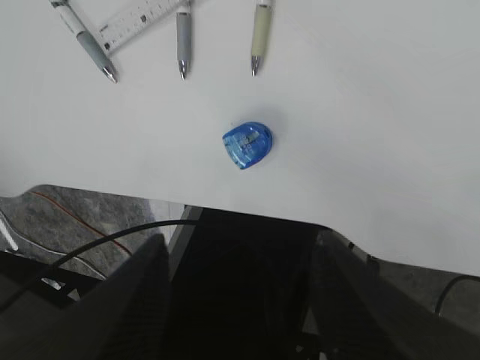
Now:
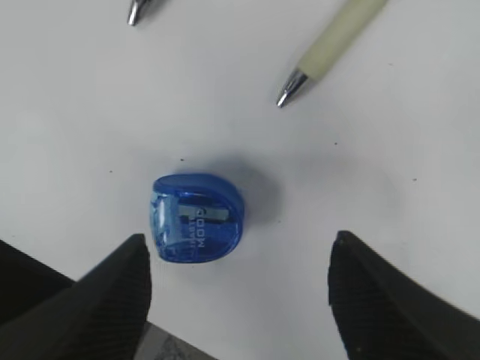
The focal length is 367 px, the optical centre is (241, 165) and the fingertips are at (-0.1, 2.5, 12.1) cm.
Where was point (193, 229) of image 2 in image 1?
[247, 150]
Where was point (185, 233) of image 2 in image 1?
[245, 154]
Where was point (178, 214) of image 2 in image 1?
[239, 147]
